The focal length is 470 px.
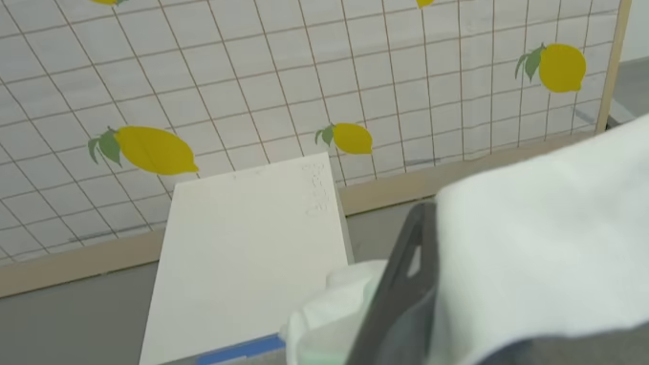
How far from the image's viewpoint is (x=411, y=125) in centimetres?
70.2

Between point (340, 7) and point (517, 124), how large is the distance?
343 millimetres

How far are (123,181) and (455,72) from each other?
0.491 metres

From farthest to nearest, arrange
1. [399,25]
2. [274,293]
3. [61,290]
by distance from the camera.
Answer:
[61,290], [399,25], [274,293]

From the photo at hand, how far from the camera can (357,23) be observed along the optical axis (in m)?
0.596

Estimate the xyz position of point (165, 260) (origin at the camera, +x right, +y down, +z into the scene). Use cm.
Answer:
(-19.0, 9.5, 62.2)

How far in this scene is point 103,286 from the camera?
0.813 m

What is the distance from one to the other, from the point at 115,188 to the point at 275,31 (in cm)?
32.8

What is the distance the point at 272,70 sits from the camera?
0.629 metres

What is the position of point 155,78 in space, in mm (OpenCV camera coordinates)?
(-202, -127, 624)

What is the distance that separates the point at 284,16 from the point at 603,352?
20.23 inches

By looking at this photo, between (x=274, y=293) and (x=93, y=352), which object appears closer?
(x=274, y=293)

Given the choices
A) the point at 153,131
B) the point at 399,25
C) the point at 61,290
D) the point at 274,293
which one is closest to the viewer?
the point at 274,293

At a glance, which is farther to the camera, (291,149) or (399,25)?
(291,149)

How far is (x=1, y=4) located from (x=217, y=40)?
0.701 ft

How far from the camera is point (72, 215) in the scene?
0.746 m

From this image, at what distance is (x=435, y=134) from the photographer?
2.349 ft

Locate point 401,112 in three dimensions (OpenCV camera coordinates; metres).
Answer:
(0.114, -0.105, 0.685)

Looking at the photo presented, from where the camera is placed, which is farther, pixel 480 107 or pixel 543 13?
pixel 480 107

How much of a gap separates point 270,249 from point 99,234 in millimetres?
321

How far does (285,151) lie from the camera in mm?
712

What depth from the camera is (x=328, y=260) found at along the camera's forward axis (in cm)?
55.8

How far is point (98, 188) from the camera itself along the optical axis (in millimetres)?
723
